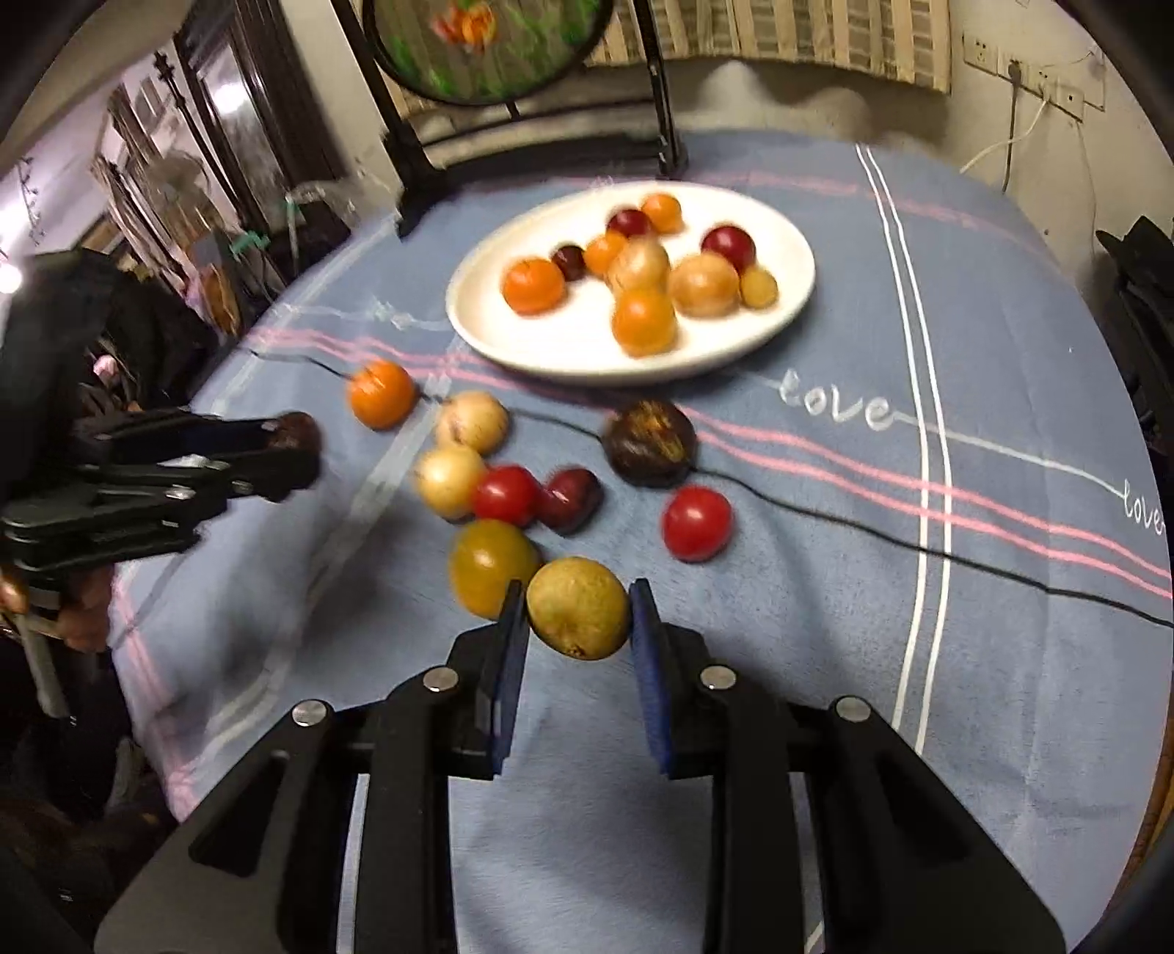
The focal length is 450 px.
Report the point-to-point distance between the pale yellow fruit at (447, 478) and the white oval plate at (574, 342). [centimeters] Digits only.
12.5
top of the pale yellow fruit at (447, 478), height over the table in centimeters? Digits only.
2.8
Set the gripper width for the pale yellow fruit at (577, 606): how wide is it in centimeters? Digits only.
2.4
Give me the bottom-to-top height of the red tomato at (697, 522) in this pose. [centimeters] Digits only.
2.1
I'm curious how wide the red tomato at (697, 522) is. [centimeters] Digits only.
3.0
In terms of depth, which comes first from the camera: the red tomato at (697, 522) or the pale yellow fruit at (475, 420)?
red tomato
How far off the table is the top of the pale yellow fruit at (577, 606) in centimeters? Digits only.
8.4
